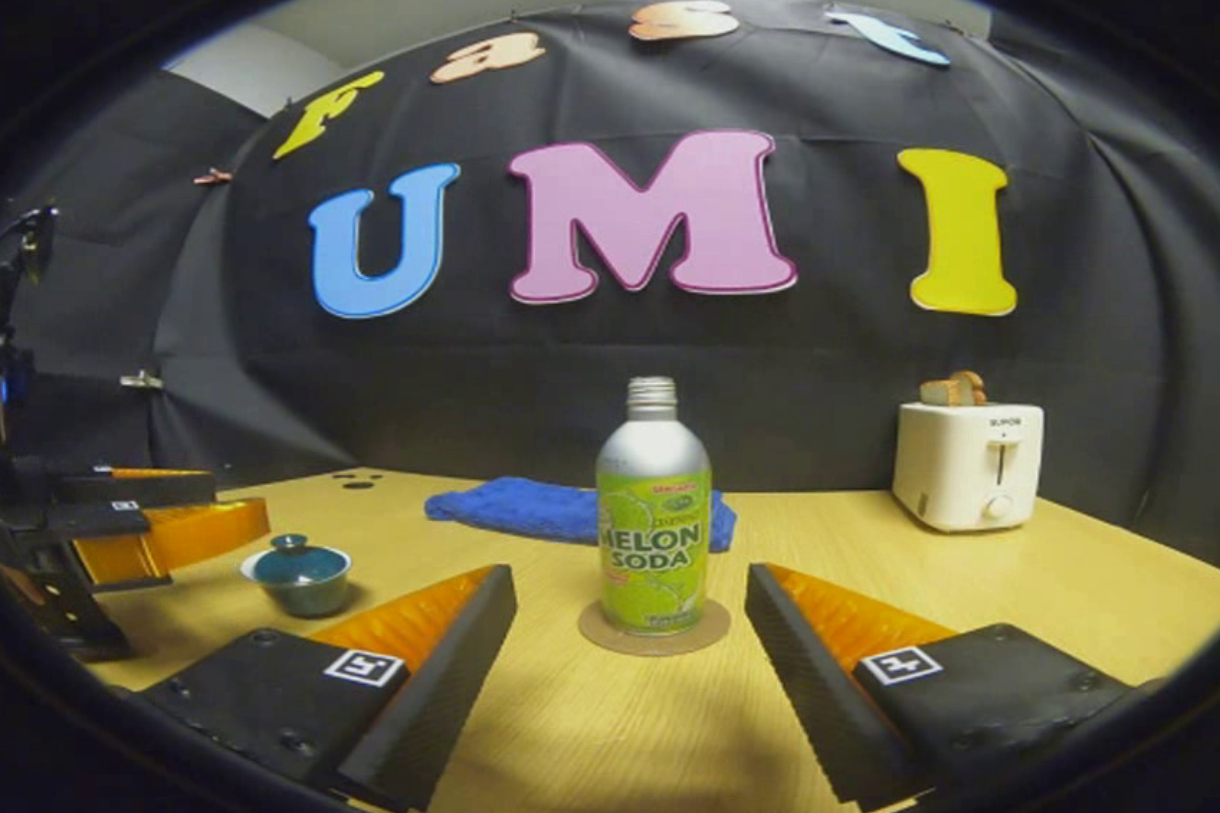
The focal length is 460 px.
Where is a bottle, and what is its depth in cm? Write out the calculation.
Pixel: (649, 464)
Edges: (597, 506), (709, 506)
Size in pixels = 709 − 597 = 112 px
Physical size ≈ 6.7 cm
Distance = focal length × physical size / size in pixels = 460 × 6.7 / 112 = 27.5 cm
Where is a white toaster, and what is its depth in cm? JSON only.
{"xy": [968, 446], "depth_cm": 39.9}
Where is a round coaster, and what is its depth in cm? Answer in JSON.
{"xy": [714, 626], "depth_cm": 28.1}
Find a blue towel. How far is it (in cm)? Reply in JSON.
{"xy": [521, 507], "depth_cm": 51.3}
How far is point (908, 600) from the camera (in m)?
0.29
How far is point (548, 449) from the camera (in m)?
0.66
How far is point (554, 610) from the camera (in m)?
0.31
